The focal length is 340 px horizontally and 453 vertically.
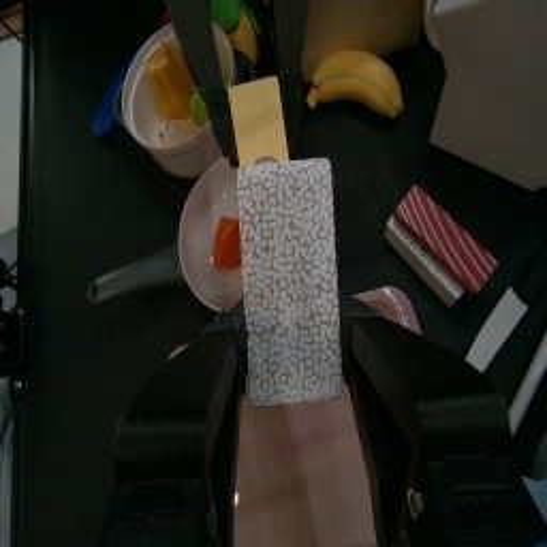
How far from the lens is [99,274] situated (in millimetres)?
363

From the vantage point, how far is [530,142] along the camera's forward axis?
250mm

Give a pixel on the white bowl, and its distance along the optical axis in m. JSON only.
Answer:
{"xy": [144, 118], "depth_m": 0.361}

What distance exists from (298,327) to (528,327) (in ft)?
0.752

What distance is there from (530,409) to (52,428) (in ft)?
1.341

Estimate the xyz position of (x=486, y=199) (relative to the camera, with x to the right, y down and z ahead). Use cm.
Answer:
(18.4, -4.8, 28.8)

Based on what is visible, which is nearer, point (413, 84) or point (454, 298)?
point (454, 298)

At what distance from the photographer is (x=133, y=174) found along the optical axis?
0.395m

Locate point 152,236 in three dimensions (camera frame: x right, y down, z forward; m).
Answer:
(-0.130, -0.031, 0.363)

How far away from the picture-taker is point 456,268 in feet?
0.826

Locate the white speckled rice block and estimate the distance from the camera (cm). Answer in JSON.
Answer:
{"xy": [285, 280], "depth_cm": 11.4}

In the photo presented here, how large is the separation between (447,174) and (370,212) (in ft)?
0.242

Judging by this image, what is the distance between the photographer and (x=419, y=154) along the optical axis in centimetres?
31.5

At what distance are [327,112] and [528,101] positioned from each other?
17.5 cm

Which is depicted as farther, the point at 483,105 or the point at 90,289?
the point at 90,289

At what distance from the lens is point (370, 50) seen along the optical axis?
0.337 meters

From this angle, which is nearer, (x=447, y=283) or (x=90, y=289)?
(x=447, y=283)

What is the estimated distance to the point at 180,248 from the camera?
31.6 centimetres

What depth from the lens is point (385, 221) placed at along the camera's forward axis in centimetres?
30.2
